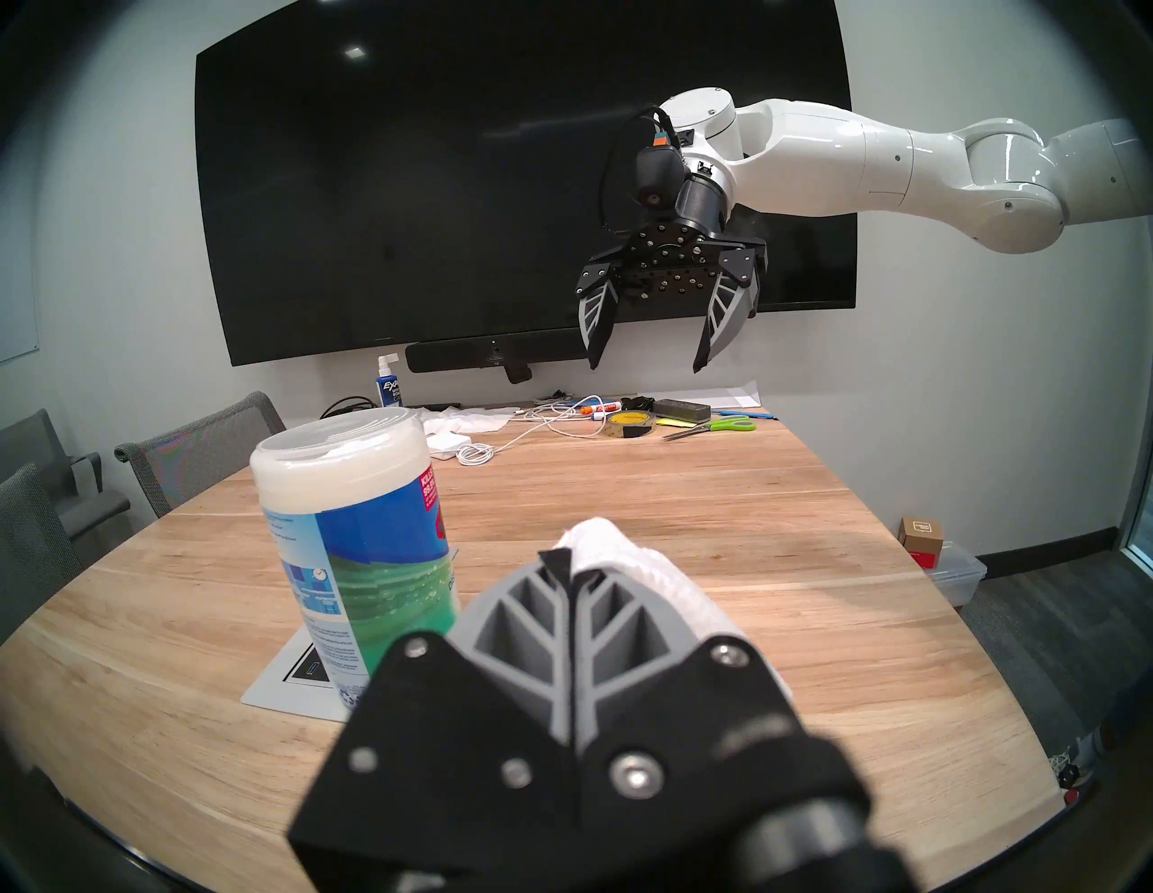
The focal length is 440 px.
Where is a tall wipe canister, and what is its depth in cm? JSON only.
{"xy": [346, 488], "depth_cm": 22.8}
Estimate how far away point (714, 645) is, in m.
0.077
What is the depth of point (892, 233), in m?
1.002
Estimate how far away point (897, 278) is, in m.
1.040
